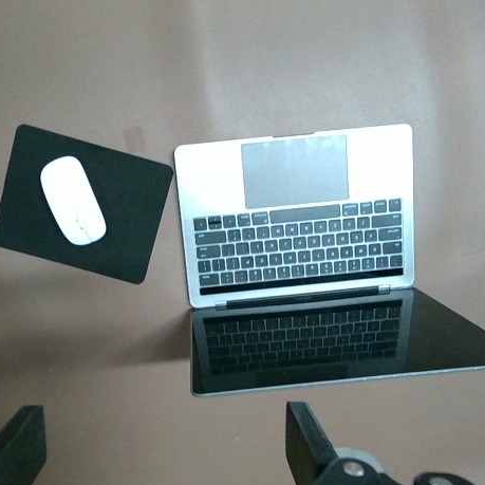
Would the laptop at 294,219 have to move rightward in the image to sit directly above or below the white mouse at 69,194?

No.

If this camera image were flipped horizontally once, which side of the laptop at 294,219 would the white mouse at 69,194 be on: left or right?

Right.

